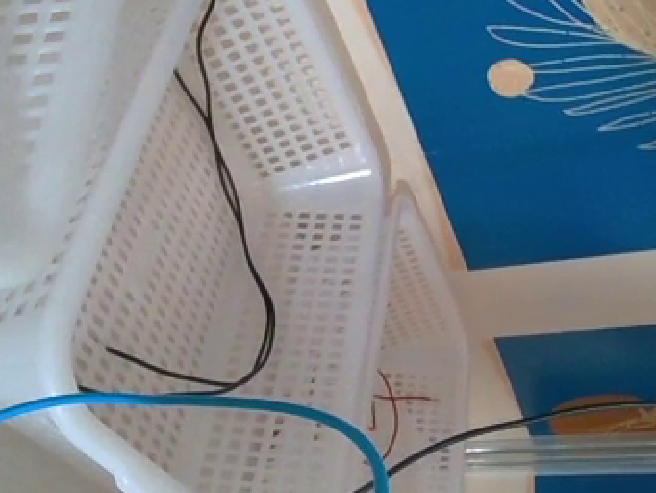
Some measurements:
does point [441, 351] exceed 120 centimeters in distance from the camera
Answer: no
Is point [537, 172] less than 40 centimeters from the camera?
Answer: no
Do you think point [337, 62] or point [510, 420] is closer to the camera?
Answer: point [337, 62]
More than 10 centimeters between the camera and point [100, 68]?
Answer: yes
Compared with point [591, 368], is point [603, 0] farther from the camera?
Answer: no
